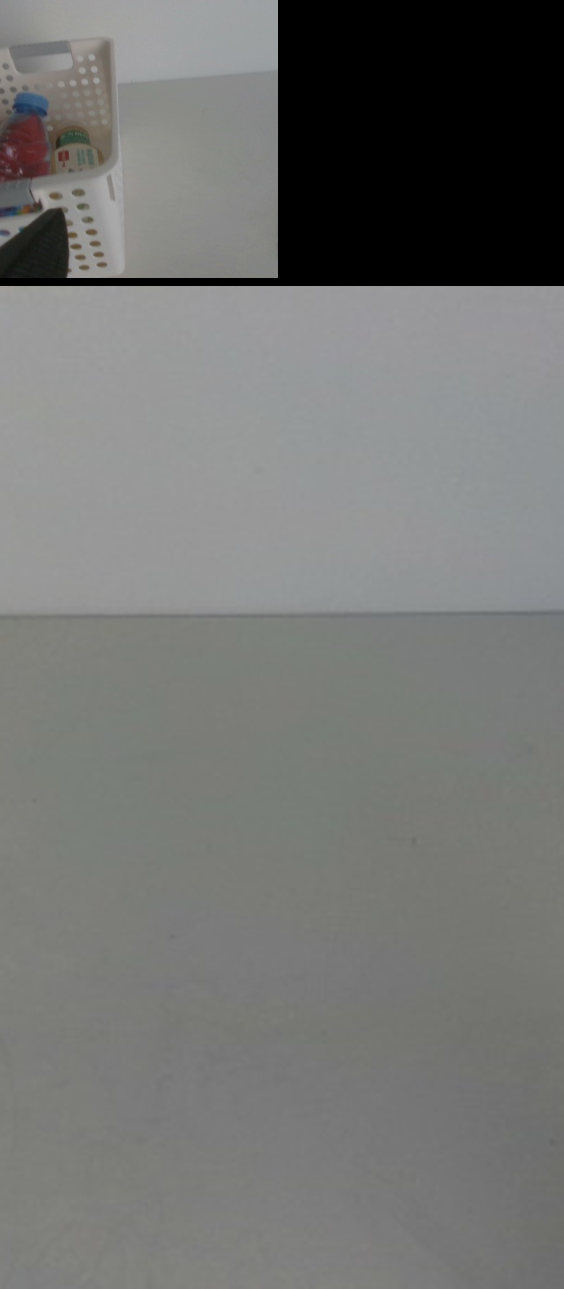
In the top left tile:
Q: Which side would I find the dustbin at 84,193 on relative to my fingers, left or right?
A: Left.
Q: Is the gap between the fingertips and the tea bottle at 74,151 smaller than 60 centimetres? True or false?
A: True.
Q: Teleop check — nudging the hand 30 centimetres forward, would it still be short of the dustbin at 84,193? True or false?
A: False.
